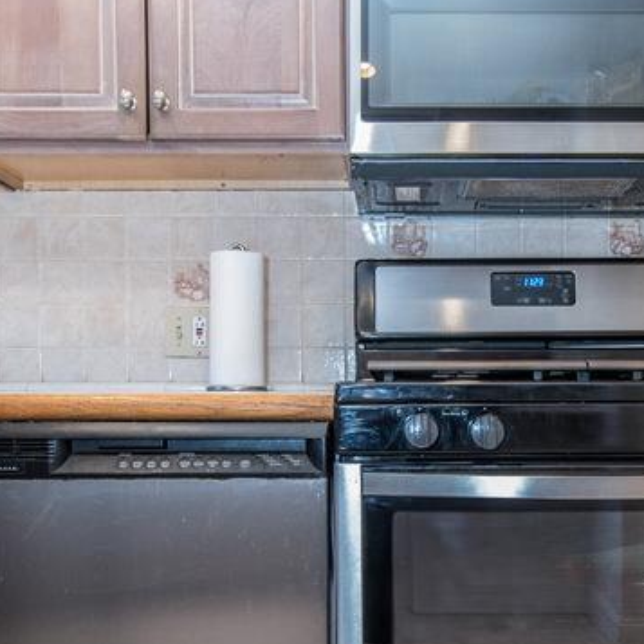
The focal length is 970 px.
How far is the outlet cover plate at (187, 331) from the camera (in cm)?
214.1
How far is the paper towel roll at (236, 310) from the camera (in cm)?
197.7
